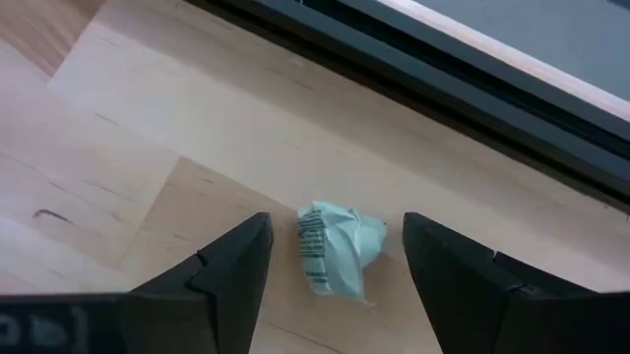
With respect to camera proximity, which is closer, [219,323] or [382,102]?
[219,323]

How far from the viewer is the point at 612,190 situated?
0.367 feet

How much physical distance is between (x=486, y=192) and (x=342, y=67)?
65 mm

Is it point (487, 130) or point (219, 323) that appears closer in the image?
point (219, 323)

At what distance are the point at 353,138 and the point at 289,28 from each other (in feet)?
0.14

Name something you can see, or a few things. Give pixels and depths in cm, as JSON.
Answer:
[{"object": "crumpled packet", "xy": [339, 253], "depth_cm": 8.1}]

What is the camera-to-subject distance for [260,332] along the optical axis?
0.10 meters

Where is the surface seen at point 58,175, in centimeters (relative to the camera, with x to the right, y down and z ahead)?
(-7.9, 0.0, 9.9)

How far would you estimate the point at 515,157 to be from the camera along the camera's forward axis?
11.2 centimetres

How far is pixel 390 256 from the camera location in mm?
104

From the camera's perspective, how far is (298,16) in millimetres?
103

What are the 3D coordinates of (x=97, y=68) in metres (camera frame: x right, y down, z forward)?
(-0.070, -0.035, 0.104)

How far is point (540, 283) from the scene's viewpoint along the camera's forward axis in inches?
2.43

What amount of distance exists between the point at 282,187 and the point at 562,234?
0.10m

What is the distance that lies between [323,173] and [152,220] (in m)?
0.06

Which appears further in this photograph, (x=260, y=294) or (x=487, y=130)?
(x=487, y=130)

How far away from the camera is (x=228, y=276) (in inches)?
2.58

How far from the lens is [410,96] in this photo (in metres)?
0.11
